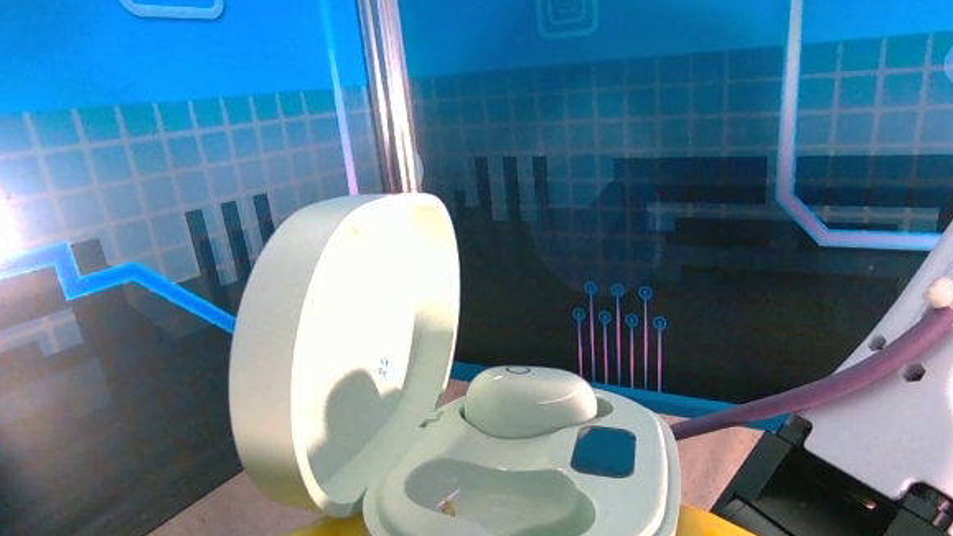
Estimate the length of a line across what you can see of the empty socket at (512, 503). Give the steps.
True size ≈ 2.3 cm
Edge pixels: (407, 492), (594, 512)
Apparent size = √((594 − 407)² + (512 − 492)²) = 188 px
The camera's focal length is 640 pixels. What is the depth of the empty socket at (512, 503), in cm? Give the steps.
Distance = focal length × true size ÷ apparent size = 640 × 2.3 ÷ 188 = 7.8 cm
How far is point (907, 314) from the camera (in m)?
0.20
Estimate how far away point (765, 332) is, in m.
0.75
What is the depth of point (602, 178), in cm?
78.2
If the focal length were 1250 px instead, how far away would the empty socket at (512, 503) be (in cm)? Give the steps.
Distance = focal length × true size ÷ apparent size = 1250 × 2.3 ÷ 188 = 15.3 cm
